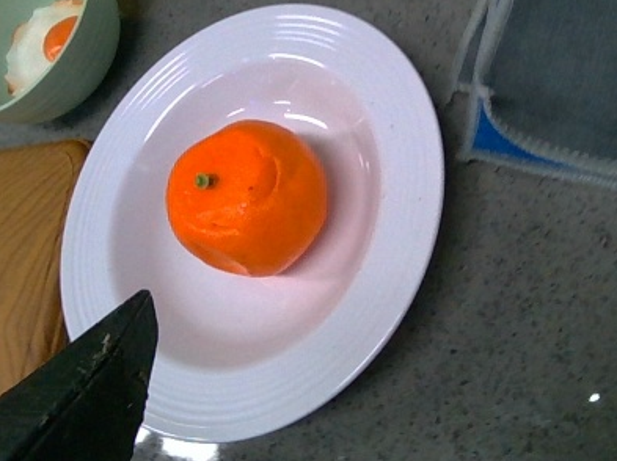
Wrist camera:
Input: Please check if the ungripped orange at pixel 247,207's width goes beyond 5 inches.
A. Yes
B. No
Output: B
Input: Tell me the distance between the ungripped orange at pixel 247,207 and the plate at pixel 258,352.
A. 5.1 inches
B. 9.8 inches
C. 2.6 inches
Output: C
